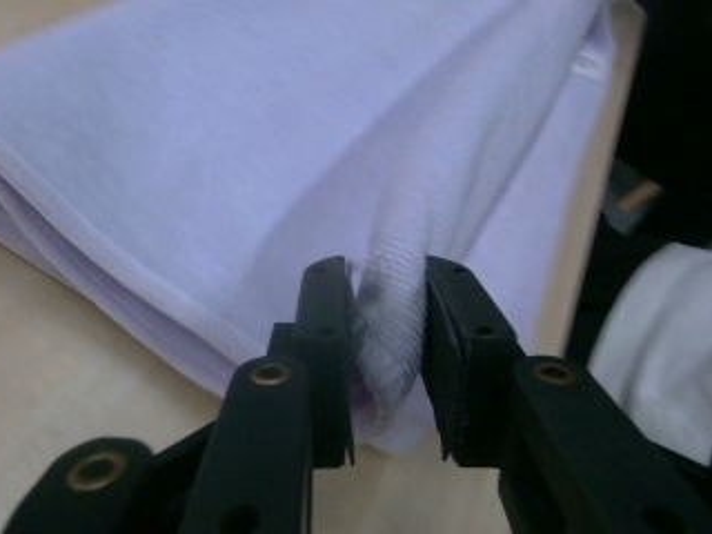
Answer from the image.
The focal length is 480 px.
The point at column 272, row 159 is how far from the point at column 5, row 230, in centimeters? 9 centimeters
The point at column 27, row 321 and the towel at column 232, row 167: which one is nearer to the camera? the point at column 27, row 321
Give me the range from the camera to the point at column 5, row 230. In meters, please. 0.13 meters
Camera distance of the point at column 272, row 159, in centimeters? 18 centimeters
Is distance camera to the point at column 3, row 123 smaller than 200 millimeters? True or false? true
